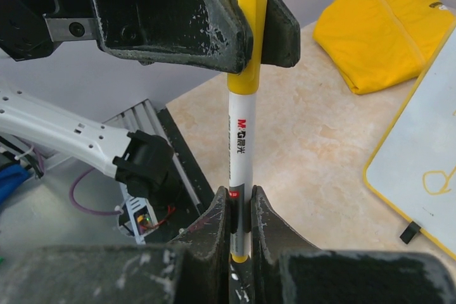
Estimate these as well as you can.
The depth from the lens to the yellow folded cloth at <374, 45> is fifty-seven centimetres.
